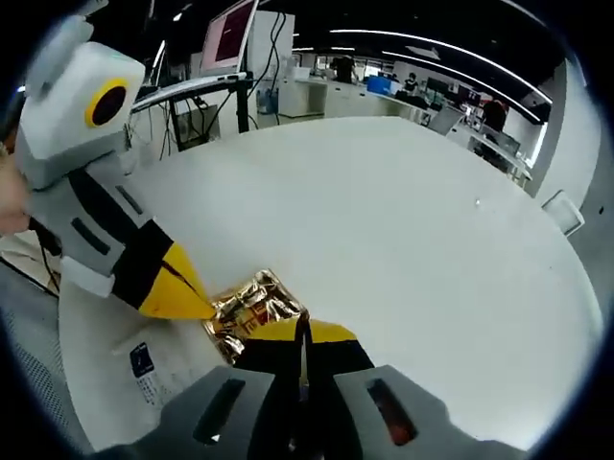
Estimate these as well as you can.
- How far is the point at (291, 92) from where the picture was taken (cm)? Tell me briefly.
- That's 277.8 cm.
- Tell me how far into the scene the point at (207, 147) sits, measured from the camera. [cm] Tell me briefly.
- Looks like 32.7 cm.
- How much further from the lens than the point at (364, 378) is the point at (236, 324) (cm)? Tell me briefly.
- Approximately 6.5 cm.
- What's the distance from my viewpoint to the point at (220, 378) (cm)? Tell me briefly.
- Roughly 5.0 cm from the viewpoint.
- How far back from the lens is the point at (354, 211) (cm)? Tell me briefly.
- The depth is 21.0 cm.
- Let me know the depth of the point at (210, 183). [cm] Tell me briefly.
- It's 23.6 cm away.
